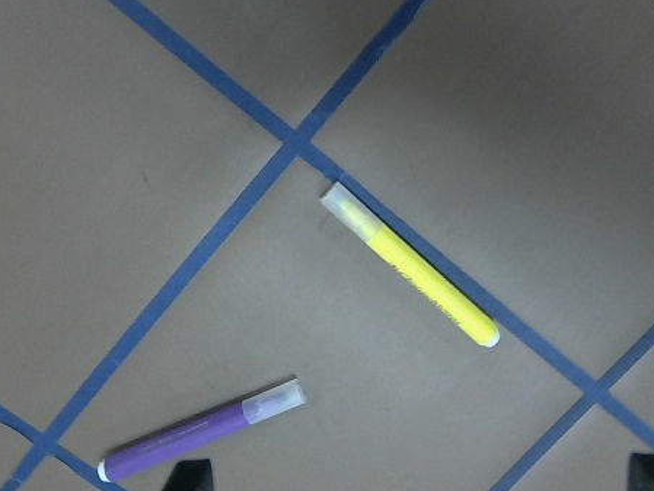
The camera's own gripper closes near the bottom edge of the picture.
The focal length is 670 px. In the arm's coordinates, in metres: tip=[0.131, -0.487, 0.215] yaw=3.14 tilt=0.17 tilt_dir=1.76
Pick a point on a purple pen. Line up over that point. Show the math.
Purple pen: at (190, 436)
Where the gripper would land: (373, 227)
Error right in the picture ≈ -0.109 m
Error up in the picture ≈ -0.125 m
Picture right, in the arm's axes = (cos(yaw), sin(yaw)) = (cos(3.14), sin(3.14)) = (-1.000, 0.002)
Picture up, in the arm's axes = (-sin(yaw), cos(yaw)) = (-0.002, -1.000)
Move = error right * picture right + error up * picture up = -0.109 * (-1.000, 0.002) + (-0.125) * (-0.002, -1.000) = (0.109, 0.125) m
Goal = tip + move = (0.131, -0.487) + (0.109, 0.125) = (0.240, -0.362) m
Length of the move = sqrt(0.109^2 + 0.125^2) = 0.166 m
Lined up before the move (within 0.02 m)? 0.166 >= 0.02, so no
